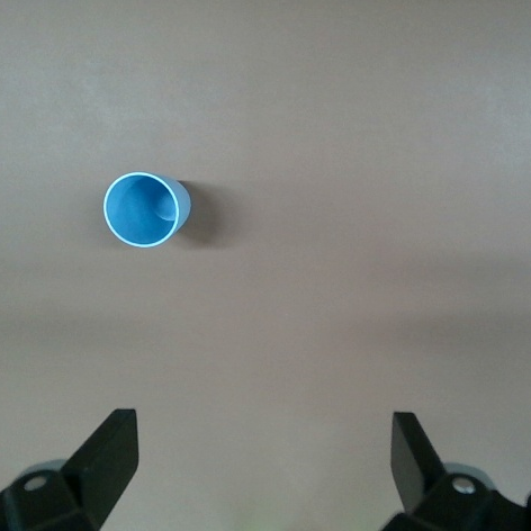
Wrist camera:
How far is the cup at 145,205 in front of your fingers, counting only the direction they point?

15.0 inches.

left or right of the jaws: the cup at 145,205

Left, no doubt.

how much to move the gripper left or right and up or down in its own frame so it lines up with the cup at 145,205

It's 6.7 inches to the left and 3.4 inches up.

